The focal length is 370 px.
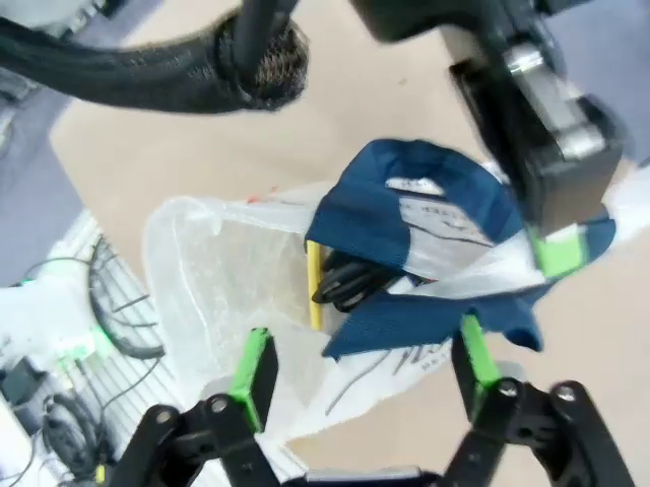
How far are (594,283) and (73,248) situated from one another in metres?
1.434

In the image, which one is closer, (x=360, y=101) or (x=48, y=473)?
(x=360, y=101)

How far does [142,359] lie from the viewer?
840 mm

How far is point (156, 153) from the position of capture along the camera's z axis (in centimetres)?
48.2

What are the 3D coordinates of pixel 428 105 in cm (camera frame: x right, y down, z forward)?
(12.6, -18.9, 44.2)

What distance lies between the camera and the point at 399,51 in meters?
0.458

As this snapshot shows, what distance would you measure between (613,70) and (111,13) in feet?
9.458

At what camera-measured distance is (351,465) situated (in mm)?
392

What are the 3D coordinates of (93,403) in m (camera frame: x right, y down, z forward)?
(-0.676, 0.436, 0.841)

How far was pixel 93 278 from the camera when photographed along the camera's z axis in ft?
3.010

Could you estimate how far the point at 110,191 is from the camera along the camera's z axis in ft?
1.639

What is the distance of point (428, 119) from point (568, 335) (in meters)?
0.326

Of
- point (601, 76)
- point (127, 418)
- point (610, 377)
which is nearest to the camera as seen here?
point (610, 377)

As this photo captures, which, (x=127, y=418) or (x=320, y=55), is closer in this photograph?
(x=320, y=55)

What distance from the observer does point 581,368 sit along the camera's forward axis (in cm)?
37.7

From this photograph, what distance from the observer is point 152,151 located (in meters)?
0.484

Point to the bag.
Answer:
[224,264]

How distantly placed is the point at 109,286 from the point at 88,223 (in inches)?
13.96
